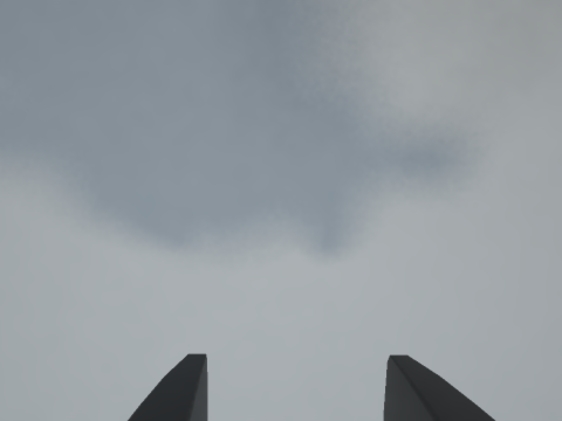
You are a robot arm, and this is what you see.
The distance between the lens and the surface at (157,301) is 19.5 cm.
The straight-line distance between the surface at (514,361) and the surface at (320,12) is 15.2 cm.
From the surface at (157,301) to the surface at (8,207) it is 6.3 cm.
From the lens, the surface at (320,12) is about 14.4 cm away.
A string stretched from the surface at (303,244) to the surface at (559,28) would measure 10.0 cm.
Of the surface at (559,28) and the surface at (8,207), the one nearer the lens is the surface at (559,28).
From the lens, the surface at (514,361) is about 20.4 cm away.
